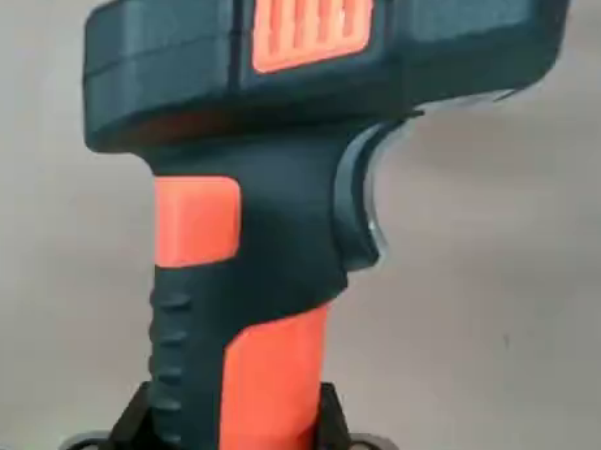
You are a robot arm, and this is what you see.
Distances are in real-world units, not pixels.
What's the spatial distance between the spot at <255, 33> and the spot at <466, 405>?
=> 16.4 inches
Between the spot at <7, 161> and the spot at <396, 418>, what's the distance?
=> 18.1 inches
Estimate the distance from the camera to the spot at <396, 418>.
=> 17.5 inches
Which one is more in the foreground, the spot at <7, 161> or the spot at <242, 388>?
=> The spot at <242, 388>
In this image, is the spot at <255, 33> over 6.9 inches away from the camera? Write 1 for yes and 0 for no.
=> 0
